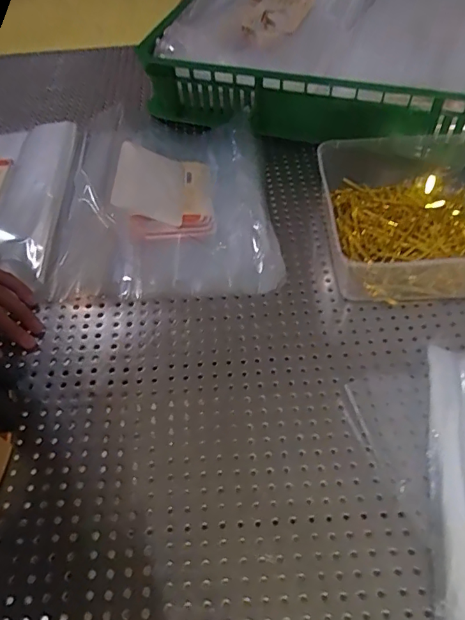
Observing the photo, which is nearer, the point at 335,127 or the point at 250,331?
the point at 250,331

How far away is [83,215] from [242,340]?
0.847 feet

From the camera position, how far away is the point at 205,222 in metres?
0.550

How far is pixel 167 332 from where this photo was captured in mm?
466

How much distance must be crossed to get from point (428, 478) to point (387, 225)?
0.273 m

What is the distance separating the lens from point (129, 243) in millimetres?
535

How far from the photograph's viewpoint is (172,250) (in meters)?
0.531

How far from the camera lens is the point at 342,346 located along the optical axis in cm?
45.5

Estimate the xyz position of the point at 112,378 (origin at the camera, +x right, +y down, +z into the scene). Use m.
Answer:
(-0.114, 0.065, 0.441)

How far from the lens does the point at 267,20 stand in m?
0.729

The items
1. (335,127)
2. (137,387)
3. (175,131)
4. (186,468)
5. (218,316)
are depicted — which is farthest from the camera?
(175,131)

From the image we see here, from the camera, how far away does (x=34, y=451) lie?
1.320 ft

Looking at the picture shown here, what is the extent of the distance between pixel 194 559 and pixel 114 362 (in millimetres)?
189

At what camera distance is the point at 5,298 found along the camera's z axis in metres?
0.475

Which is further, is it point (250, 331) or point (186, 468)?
point (250, 331)

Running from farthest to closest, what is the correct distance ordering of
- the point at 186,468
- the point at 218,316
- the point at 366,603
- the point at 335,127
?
the point at 335,127 > the point at 218,316 > the point at 186,468 > the point at 366,603

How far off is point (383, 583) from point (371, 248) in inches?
12.61

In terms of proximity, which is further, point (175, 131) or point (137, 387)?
point (175, 131)

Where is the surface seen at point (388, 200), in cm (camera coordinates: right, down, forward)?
(18.6, -13.1, 55.6)

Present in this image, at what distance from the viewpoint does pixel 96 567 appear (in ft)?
1.148

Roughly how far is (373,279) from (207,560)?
0.312 meters

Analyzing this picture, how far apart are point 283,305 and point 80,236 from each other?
0.252m

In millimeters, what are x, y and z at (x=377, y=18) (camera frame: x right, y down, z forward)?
(255, -513, 820)
